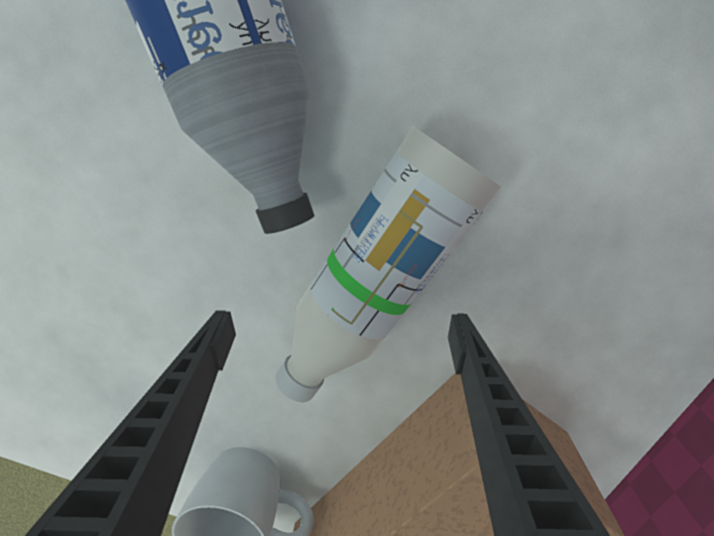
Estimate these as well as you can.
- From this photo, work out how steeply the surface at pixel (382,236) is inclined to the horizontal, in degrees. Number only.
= 26
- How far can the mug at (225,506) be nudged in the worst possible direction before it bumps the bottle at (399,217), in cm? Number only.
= 9.5
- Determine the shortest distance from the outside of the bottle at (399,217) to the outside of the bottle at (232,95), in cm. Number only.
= 1.9
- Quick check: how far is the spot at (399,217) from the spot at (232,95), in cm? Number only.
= 9.3
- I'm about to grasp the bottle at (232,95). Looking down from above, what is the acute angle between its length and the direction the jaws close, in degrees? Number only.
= 73
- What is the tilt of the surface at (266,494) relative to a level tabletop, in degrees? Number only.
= 86
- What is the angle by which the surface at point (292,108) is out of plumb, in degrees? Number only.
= 26
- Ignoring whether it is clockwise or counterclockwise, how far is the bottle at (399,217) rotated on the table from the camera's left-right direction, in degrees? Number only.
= 58
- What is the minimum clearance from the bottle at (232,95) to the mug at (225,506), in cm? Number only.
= 19.6
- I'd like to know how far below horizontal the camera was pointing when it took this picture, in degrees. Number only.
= 68
